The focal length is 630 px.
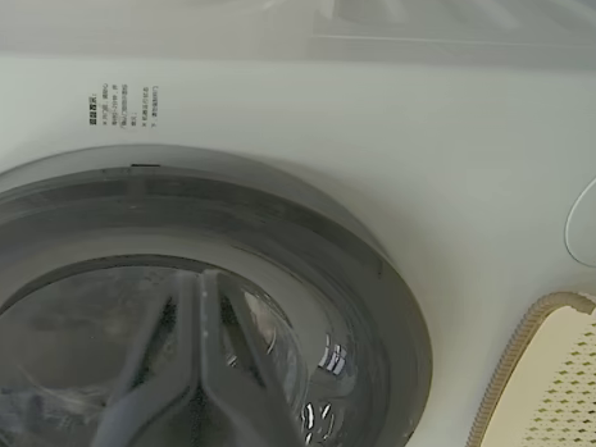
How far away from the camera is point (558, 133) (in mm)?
468

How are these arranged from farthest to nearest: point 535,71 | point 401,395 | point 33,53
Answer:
point 401,395 > point 535,71 > point 33,53

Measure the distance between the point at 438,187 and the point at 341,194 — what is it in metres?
0.070

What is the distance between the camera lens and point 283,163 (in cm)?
43.8

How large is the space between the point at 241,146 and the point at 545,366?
0.352 meters

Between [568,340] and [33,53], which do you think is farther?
[568,340]

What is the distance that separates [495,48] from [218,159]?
0.204 m

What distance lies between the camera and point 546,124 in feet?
1.516

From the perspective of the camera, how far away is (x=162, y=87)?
0.383 meters

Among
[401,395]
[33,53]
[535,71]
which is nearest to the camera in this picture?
[33,53]

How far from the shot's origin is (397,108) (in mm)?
429

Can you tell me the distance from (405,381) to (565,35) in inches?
11.58

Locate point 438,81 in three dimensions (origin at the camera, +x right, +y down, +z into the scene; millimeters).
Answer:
(89, -91, 423)

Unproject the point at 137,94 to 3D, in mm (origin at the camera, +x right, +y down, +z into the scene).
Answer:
(-99, -81, 383)

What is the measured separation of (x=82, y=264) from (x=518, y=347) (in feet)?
1.251

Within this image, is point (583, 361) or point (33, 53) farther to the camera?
point (583, 361)

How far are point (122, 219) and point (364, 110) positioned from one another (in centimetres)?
17.3

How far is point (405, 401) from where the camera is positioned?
566 millimetres

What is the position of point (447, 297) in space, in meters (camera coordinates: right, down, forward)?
(0.120, 0.061, 0.550)

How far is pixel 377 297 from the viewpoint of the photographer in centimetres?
47.6

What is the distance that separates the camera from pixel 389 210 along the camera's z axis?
0.482 metres

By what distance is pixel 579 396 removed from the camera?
0.620 m
